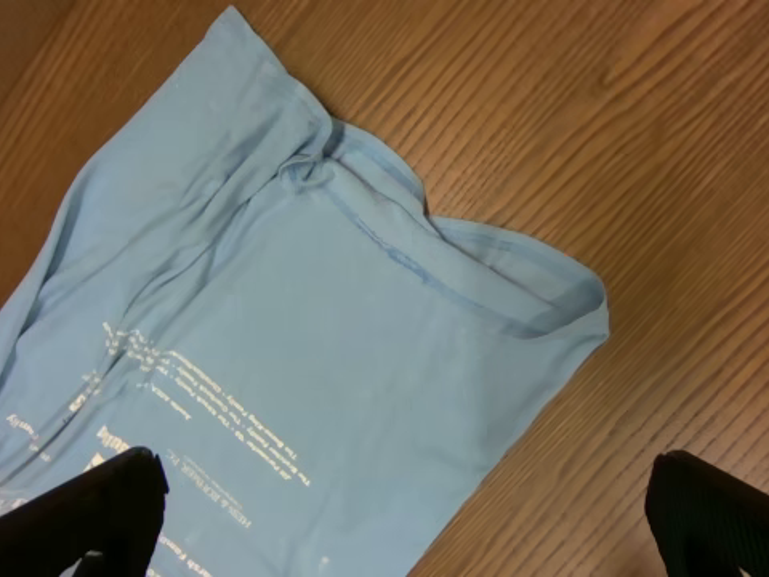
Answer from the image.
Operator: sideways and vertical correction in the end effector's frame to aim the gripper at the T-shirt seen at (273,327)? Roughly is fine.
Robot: The gripper should go 11 centimetres left and 13 centimetres down.
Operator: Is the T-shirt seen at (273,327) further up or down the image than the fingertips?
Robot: The T-shirt seen at (273,327) is further up in the image.
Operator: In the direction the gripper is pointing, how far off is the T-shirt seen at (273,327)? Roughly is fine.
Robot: The T-shirt seen at (273,327) is 28 centimetres ahead.
